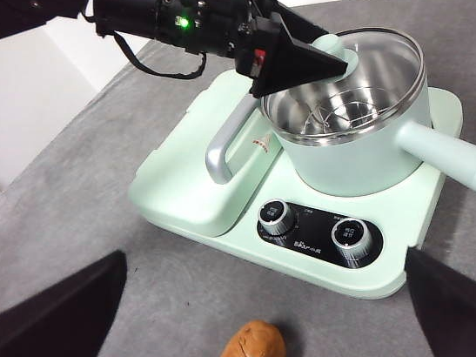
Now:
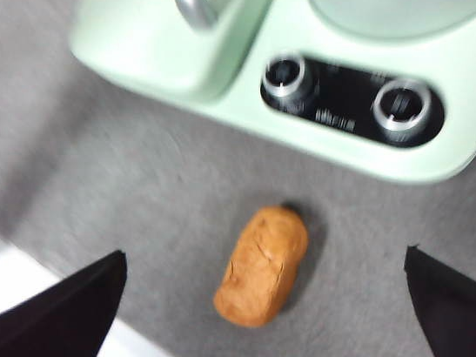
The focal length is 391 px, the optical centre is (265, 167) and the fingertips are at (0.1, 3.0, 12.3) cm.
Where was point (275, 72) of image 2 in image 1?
[267, 213]
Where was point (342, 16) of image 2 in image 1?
[313, 176]
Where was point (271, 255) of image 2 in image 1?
[251, 356]
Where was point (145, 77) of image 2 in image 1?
[177, 215]
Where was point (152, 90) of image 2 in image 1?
[179, 226]
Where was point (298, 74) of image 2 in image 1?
[282, 212]
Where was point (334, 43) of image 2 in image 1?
[309, 196]
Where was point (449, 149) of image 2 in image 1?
[386, 267]
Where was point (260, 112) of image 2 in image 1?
[254, 241]
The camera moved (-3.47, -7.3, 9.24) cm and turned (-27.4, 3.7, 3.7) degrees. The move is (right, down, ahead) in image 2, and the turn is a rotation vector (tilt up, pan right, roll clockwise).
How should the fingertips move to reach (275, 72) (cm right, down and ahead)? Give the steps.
Same point in image 1: (267, 213)
Lens distortion: small
Corrected for the turn = (267, 213) rotated by (27.4, -3.7, -3.7) degrees = (237, 20)
Shift in y = 20 - 72 = -52 px
Pixels from centre = 20 - 167 = -147 px
Depth = (focal length × move down - pixels from centre × move ahead) / shift = (391 × (-7.3) - (-147) × 9.24) / (-52) = (-2854.3 - (-1358.28)) / (-52) = -1496.02 / (-52) = 28.8 cm
Right of the camera = (x - centre x) × depth / focal length = (275 - 265) × 28.8 / 391 = 0.7 cm
Down from the camera = (y - centre y) × depth / focal length = (72 - 167) × 28.8 / 391 = -7.0 cm
Offset = (right, down, depth) - fingertips = (0.7, -7.0, 28.8) - (0.1, 3.0, 12.3) = (0.6, -10.0, 16.5) cm
Between the fingers? no
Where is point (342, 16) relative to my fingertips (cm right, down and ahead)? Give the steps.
Same point in image 1: (313, 176)
Lens distortion: small
Corrected for the turn = (313, 176) rotated by (27.4, -3.7, -3.7) degrees = (285, -27)
Shift in x = 285 - 342 = -57 px
Pixels from centre = 285 - 265 = 20 px
Depth = (focal length × move right - pixels from centre × move ahead) / shift = (391 × (-3.47) - 20 × 9.24) / (-57) = (-1356.77 - 184.8) / (-57) = -1541.57 / (-57) = 27.0 cm
Right of the camera = (x - centre x) × depth / focal length = (342 - 265) × 27.0 / 391 = 5.3 cm
Down from the camera = (y - centre y) × depth / focal length = (16 - 167) × 27.0 / 391 = -10.4 cm
Offset = (right, down, depth) - fingertips = (5.3, -10.4, 27.0) - (0.1, 3.0, 12.3) = (5.2, -13.4, 14.7) cm
Between the fingers? no
